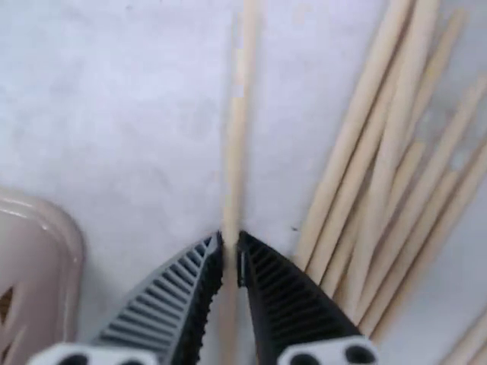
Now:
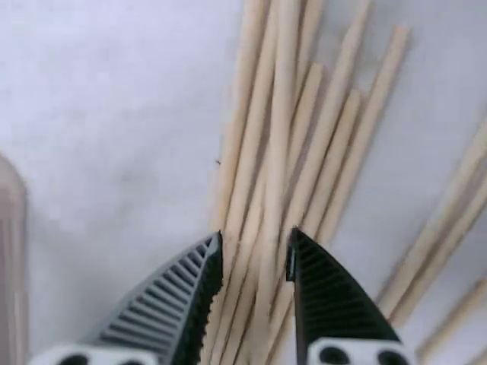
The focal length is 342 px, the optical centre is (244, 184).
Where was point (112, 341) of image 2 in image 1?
on the gripper
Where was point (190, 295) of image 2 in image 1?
on the gripper
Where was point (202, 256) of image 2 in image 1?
on the gripper
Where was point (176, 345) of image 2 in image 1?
on the gripper
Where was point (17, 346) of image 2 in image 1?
out of view
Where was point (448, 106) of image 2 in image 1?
out of view
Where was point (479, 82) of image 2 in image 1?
out of view
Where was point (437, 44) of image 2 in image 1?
out of view
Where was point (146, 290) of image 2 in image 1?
on the gripper
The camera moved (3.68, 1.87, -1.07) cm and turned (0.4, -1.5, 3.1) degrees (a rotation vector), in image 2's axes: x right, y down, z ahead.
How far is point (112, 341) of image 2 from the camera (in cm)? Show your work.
Match in image 1: it moves with the camera, so can't triangulate
Estimated depth ≈ 8.1 cm
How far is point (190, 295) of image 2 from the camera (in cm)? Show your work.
Match in image 1: it moves with the camera, so can't triangulate
Estimated depth ≈ 9.7 cm
